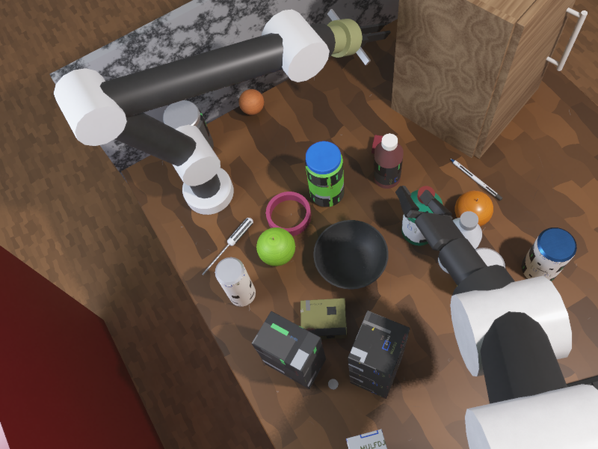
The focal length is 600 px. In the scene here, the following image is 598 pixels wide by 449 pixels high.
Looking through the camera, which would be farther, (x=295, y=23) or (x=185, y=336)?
(x=185, y=336)

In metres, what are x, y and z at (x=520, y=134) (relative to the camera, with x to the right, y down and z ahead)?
(0.472, -0.192, 1.279)

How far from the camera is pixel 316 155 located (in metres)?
1.13

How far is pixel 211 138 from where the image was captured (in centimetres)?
132.4

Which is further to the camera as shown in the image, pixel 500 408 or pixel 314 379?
pixel 314 379

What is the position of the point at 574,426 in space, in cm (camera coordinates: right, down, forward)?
(24.6, 18.0, 53.6)

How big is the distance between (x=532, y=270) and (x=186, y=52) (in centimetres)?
81.0

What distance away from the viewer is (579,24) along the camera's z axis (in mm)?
1080

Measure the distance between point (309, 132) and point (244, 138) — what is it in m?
0.15

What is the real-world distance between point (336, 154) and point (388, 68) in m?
0.37

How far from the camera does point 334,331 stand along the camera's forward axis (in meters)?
1.11

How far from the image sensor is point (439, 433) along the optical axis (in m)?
1.04

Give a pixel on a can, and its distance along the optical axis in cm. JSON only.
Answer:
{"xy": [235, 281], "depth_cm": 105.6}

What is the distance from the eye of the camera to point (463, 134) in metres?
1.22

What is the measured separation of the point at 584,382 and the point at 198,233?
0.78 meters

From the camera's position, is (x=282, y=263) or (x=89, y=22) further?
(x=89, y=22)

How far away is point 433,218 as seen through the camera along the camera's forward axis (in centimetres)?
88.2

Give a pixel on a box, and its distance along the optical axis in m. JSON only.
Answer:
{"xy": [290, 349], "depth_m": 0.966}

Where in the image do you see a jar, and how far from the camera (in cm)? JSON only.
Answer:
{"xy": [325, 173], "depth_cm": 112.5}

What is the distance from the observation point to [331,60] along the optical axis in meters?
1.41
